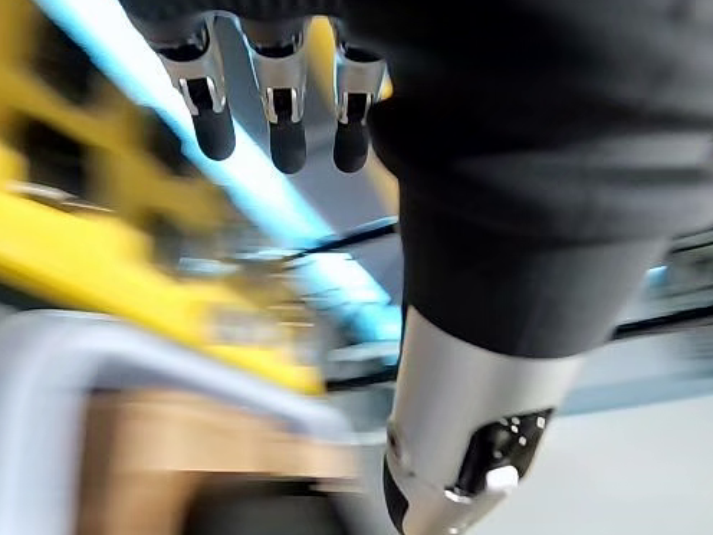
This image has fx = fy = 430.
Of the pair the spot at pixel 434,489 and the spot at pixel 536,350, the one farther out is the spot at pixel 434,489.
The depth of the spot at pixel 523,394 is 3.3 inches.
From the look of it, the spot at pixel 420,212 is 2.8 inches from the camera.
Taking depth into account, the spot at pixel 166,15 and the spot at pixel 536,350 are 3.6 inches apart.
Along the camera's viewing axis, the spot at pixel 426,364 is 3.5 inches out.
